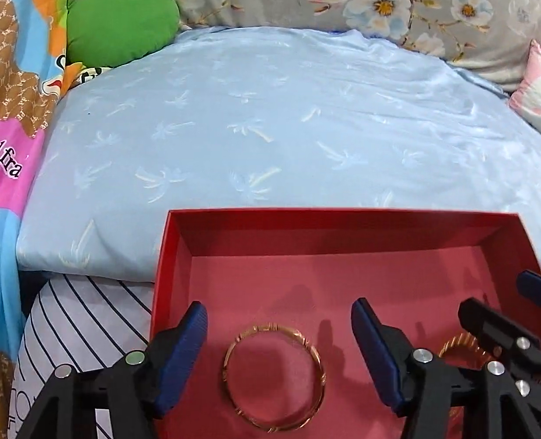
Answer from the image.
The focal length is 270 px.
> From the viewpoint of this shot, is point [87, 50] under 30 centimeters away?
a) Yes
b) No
b
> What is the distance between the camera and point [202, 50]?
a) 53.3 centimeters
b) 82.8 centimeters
a
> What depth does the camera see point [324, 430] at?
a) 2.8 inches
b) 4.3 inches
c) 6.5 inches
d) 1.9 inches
b
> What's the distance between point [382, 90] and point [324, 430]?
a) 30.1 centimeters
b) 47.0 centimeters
b
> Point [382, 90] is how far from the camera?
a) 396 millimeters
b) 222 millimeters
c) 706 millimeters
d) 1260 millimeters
a
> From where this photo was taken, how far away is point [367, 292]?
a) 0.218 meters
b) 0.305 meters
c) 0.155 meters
c
